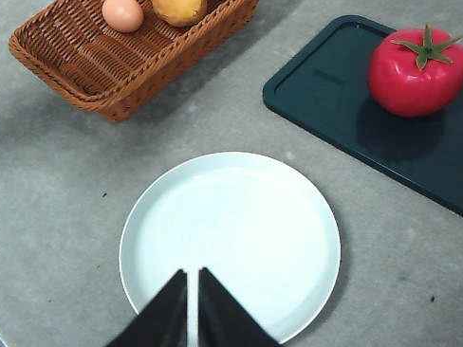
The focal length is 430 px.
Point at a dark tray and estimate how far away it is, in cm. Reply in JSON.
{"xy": [435, 153], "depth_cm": 38.4}
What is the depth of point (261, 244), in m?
0.37
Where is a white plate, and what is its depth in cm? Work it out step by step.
Position in the image: (238, 214)
Edge pixels: (120, 263), (338, 236)
Span in the image = √((338 − 120)² + (263 − 236)²) = 220 px
True span ≈ 18.3 cm
Depth = focal length × true span ÷ span in the image = 430 × 18.3 ÷ 220 = 35.8 cm
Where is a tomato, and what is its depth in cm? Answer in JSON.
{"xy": [417, 67], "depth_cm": 36.2}
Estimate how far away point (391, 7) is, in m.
0.50
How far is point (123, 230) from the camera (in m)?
0.38
